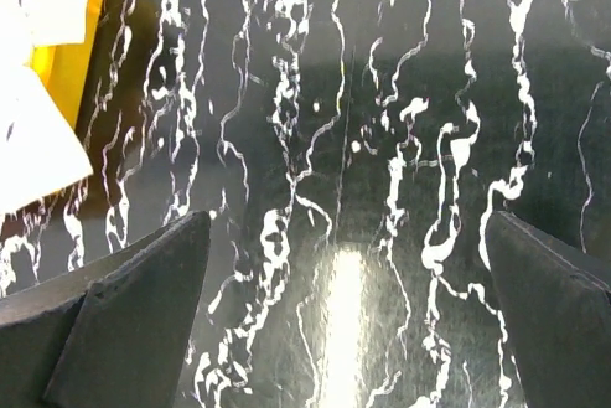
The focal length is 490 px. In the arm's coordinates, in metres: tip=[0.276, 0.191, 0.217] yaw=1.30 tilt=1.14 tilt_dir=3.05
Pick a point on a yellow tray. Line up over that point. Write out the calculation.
Yellow tray: at (62, 66)
Spot straight below the gripper: (458, 255)
Offset right in the image ≈ -0.349 m
Offset up in the image ≈ 0.181 m
Image right, in the arm's axes = (cos(yaw), sin(yaw)) = (cos(1.30), sin(1.30)) = (0.267, 0.964)
Image up, in the arm's axes = (-sin(yaw), cos(yaw)) = (-0.964, 0.267)
Move = offset right * image right + offset up * image up = -0.349 * (0.267, 0.964) + 0.181 * (-0.964, 0.267) = (-0.268, -0.288) m
Target = tip + move = (0.276, 0.191) + (-0.268, -0.288) = (0.008, -0.097) m
Distance to move = sqrt((-0.268)^2 + (-0.288)^2) = 0.393 m
Lined up before moving (within 0.02 m)? 0.393 >= 0.02, so no
